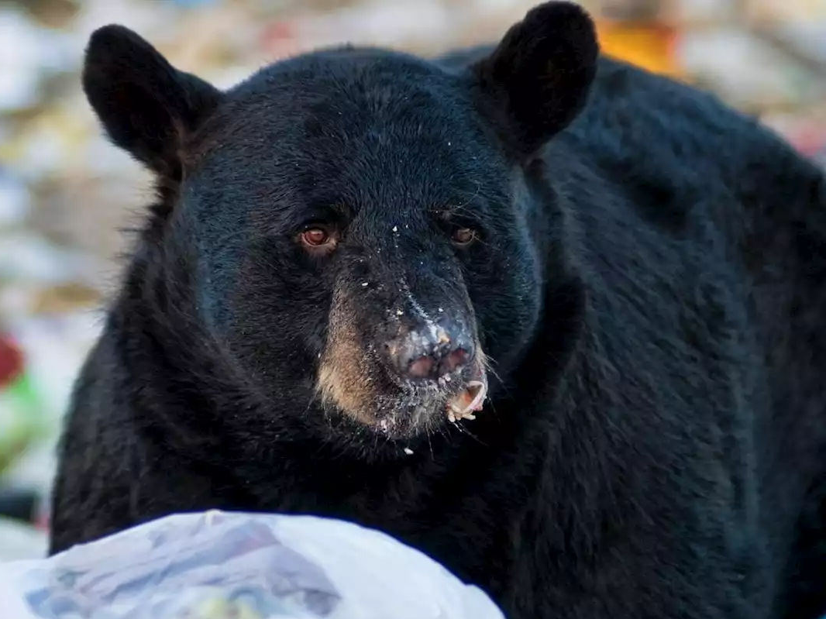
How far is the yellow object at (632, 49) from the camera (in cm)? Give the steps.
Endpoints: (599, 45), (676, 49)
Physical span ≈ 9.8 cm
Span in the image = √((676 − 599)² + (49 − 45)²) = 77 px
Focal length ≈ 13370 px
Distance from the camera = focal length × physical span / span in the image = 13370 × 9.8 / 77 = 1701.6 cm
